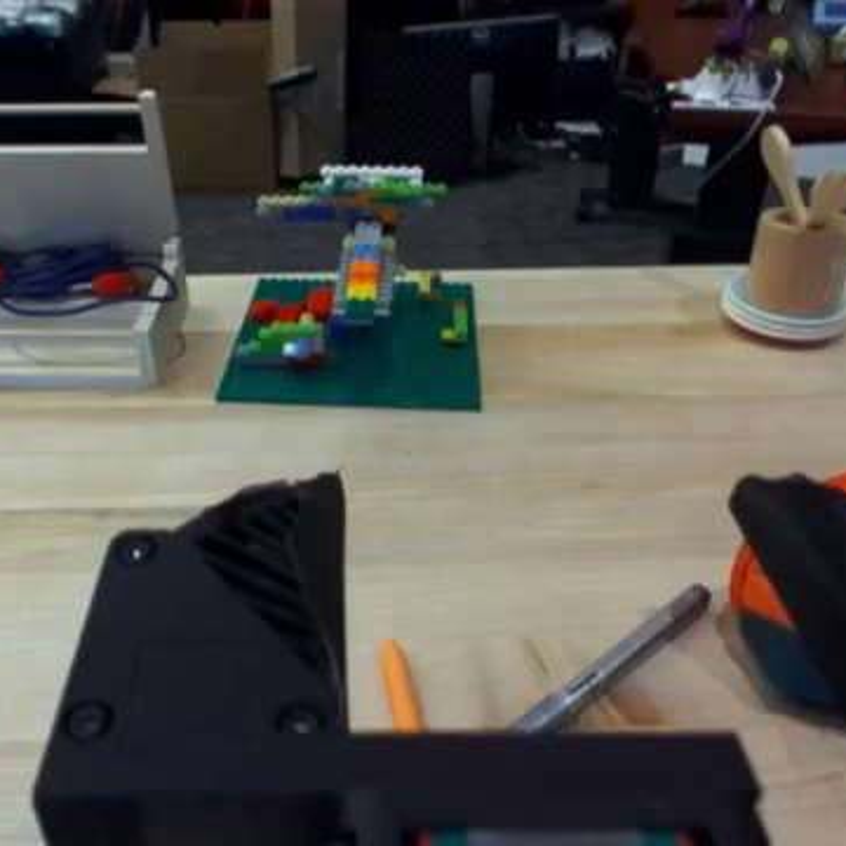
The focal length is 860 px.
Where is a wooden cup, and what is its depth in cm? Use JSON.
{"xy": [802, 257], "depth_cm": 53.5}
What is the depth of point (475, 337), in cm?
57.9
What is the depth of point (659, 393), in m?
0.52
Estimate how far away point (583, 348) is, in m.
0.57
